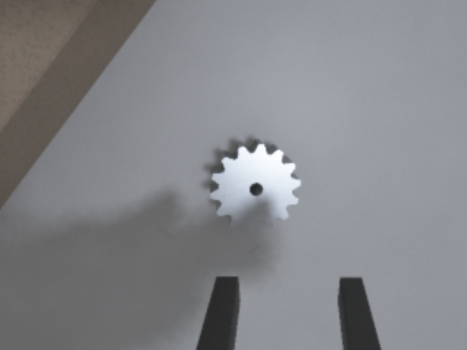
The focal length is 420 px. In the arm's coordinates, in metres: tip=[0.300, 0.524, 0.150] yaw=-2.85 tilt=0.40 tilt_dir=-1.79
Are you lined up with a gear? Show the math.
Gear: pixel (259, 197)
Going straight down, the gripper lands at: (259, 214)
Error right in the picture ≈ -0.001 m
Error up in the picture ≈ 0.009 m
Picture right, in the arm's axes = (cos(yaw), sin(yaw)) = (cos(-2.85), sin(-2.85)) = (-0.958, -0.287)
Picture up, in the arm's axes = (-sin(yaw), cos(yaw)) = (0.287, -0.958)
Move = error right · picture right + error up · picture up = -0.001 · (-0.958, -0.287) + 0.009 · (0.287, -0.958) = (0.004, -0.008) m
Goal = tip + move = (0.300, 0.524) + (0.004, -0.008) = (0.304, 0.516) m
Distance to move = √(0.004² + (-0.008)²) = 0.009 m
Lined up (within 0.02 m)? 0.009 < 0.02, so yes
